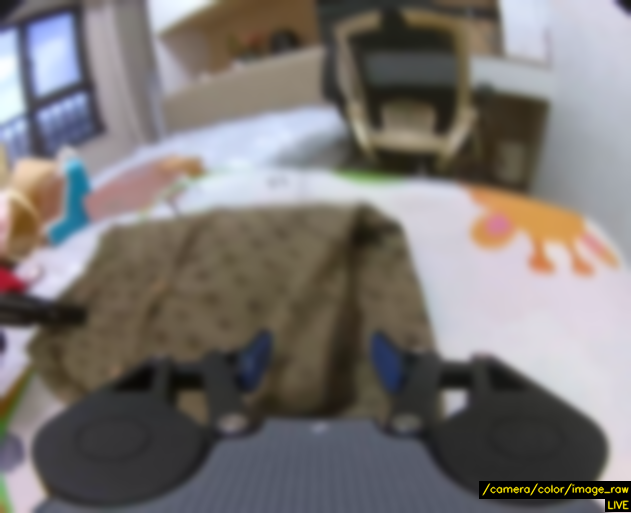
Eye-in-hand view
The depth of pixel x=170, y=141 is 143cm.
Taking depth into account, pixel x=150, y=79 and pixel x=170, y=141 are 128cm apart.
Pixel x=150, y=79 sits 192cm from the camera.
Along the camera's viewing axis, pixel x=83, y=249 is 43cm out.
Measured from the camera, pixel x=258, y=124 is 114cm away.
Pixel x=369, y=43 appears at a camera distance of 78cm.
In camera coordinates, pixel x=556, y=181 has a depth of 98cm.
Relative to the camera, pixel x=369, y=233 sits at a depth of 24cm.
